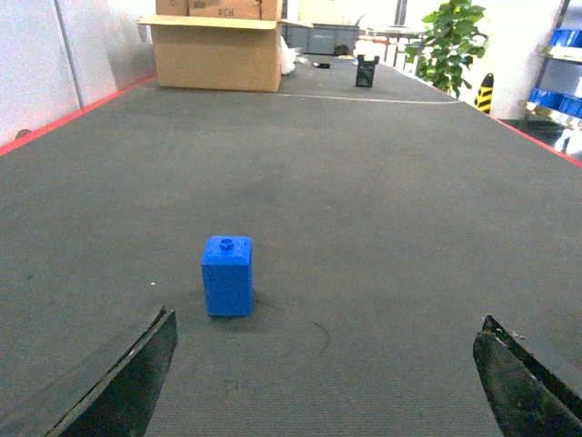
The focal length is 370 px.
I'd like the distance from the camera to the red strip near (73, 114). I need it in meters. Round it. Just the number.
1.05

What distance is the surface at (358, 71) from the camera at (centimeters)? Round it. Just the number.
161

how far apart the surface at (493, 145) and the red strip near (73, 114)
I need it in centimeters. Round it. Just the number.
118

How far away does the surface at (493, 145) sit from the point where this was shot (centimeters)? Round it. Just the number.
97

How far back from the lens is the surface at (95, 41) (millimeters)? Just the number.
1159

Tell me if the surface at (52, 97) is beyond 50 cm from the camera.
yes

